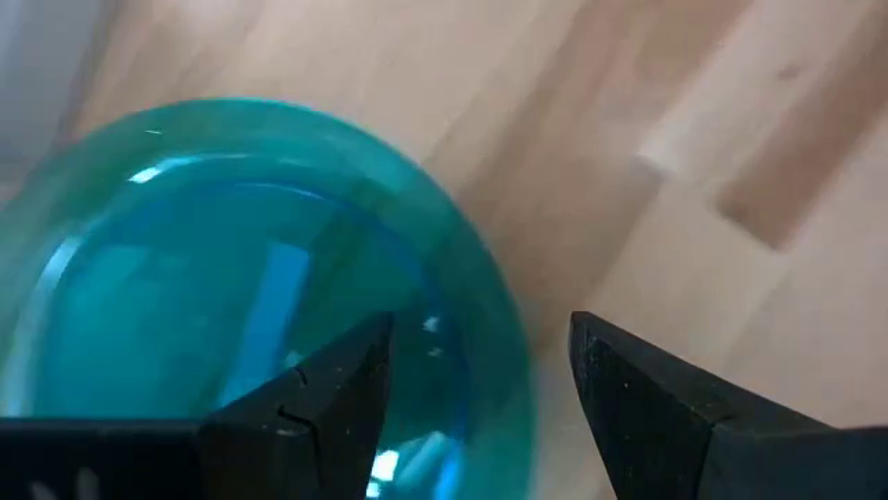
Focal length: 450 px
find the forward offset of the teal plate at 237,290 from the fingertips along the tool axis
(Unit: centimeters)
2.1 centimeters.
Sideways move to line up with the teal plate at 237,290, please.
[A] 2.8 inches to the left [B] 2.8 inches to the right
A
